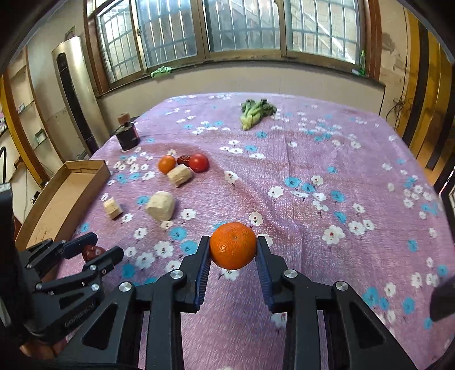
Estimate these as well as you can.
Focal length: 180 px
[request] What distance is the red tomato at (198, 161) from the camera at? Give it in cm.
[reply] Estimated at 26.6 cm.
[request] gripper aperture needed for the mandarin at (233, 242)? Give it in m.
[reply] Around 0.030 m, I'd say.
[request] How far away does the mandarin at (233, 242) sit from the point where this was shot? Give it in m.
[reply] It's 0.104 m away.
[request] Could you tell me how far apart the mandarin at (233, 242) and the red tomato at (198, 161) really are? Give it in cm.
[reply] Best guess: 18.9 cm.
